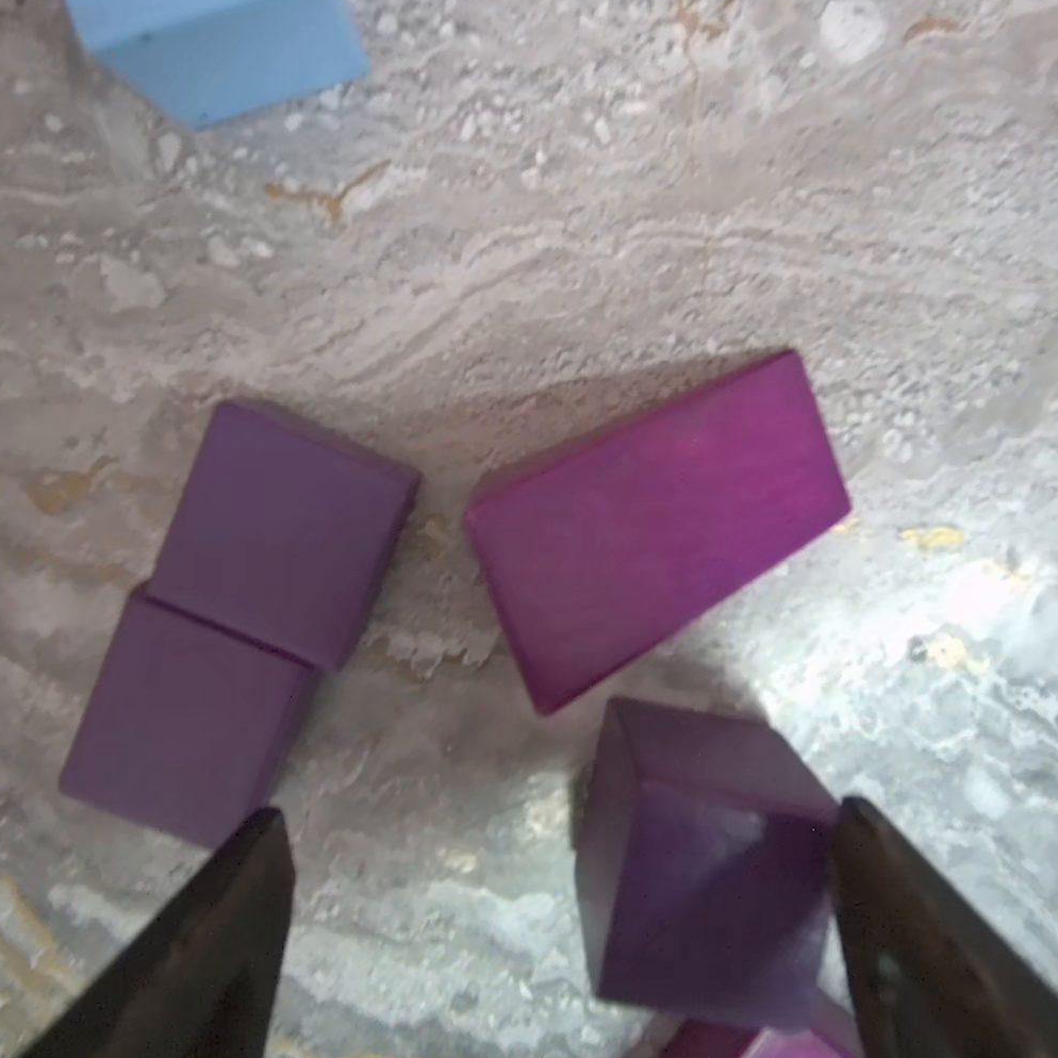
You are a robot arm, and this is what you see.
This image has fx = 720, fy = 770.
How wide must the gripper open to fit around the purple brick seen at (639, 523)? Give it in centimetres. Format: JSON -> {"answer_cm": 3.0}
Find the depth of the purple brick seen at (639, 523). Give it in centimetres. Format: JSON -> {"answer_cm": 10.5}
